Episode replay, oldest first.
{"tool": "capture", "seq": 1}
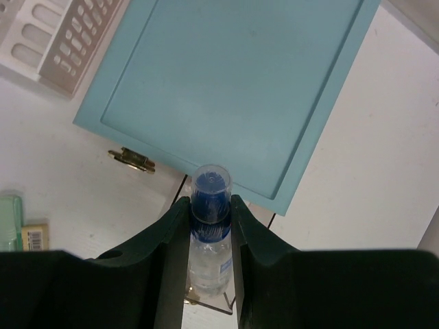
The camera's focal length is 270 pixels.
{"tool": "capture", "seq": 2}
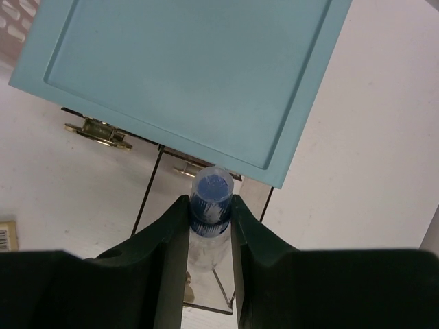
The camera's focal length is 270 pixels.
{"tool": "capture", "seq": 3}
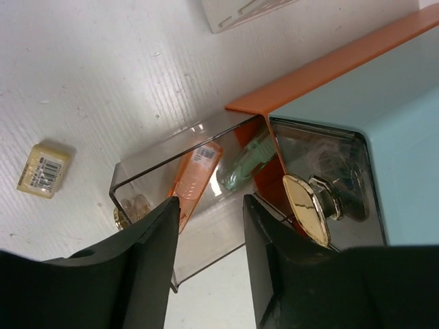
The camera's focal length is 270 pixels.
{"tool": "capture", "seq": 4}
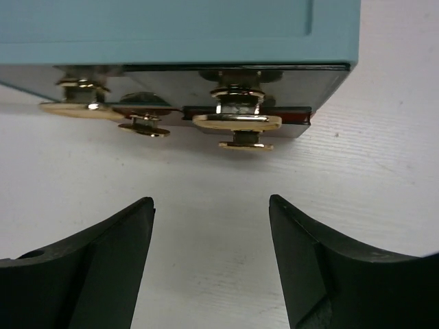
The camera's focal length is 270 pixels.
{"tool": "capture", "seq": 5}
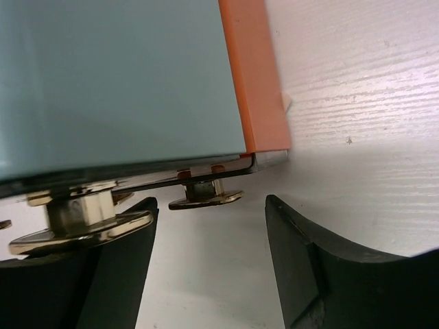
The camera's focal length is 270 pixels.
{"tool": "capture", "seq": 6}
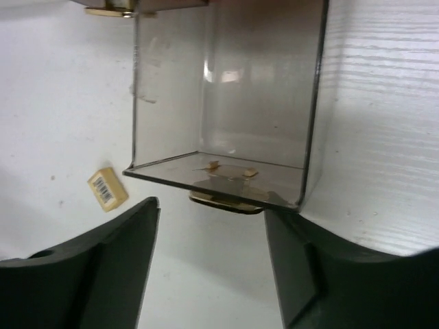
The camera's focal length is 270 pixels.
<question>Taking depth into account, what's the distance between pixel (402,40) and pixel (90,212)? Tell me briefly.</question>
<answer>Straight line: 271mm.</answer>
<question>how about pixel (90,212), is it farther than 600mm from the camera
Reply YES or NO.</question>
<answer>NO</answer>
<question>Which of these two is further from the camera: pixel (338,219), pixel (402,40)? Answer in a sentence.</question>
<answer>It would be pixel (338,219).</answer>
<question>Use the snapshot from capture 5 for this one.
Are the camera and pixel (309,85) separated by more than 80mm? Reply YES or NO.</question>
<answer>YES</answer>
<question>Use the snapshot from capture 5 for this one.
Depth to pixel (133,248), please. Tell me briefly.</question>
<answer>Maybe 106mm.</answer>
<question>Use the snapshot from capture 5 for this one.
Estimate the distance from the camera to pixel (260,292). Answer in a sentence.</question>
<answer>Pixel (260,292) sits about 174mm away.</answer>
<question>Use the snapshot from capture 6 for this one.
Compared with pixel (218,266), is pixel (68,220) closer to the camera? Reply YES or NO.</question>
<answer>NO</answer>
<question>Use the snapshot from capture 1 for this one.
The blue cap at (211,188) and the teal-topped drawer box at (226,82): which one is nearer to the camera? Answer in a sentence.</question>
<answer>It looks like the blue cap is nearer.</answer>
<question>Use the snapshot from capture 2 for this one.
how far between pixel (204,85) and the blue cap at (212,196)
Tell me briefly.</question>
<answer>Around 70mm.</answer>
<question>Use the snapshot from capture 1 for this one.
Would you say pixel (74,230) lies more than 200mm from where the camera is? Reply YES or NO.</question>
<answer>YES</answer>
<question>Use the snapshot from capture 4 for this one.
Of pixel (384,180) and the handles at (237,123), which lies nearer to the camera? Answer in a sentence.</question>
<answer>The handles at (237,123) are nearer the lens.</answer>
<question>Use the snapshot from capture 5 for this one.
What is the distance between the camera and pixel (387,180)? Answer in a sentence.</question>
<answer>It's about 137mm away.</answer>
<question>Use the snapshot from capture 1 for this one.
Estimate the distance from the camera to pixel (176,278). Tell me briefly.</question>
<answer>Looks like 95mm.</answer>
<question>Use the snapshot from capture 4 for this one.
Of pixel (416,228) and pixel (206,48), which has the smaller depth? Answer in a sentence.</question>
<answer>That's pixel (206,48).</answer>
